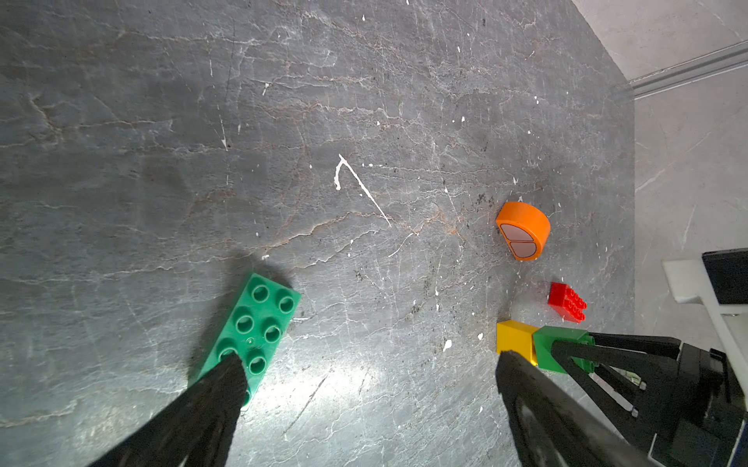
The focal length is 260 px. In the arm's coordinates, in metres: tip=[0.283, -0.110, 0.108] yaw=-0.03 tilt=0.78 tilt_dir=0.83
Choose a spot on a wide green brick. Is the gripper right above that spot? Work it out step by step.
Wide green brick: pixel (252, 327)
Where the gripper would land: (295, 316)
Error right in the image ≈ -0.029 m
Error up in the image ≈ 0.003 m
Image right, in the arm's axes = (cos(yaw), sin(yaw)) = (cos(-0.03), sin(-0.03)) = (1.000, -0.030)
Image up, in the arm's axes = (-sin(yaw), cos(yaw)) = (0.030, 1.000)
Move = error right * image right + error up * image up = -0.029 * (1.000, -0.030) + 0.003 * (0.030, 1.000) = (-0.029, 0.004) m
Target = tip + move = (0.283, -0.110) + (-0.029, 0.004) = (0.254, -0.106) m
Distance to move = sqrt((-0.029)^2 + 0.004^2) = 0.029 m
Lined up (within 0.02 m)? 0.029 >= 0.02, so no
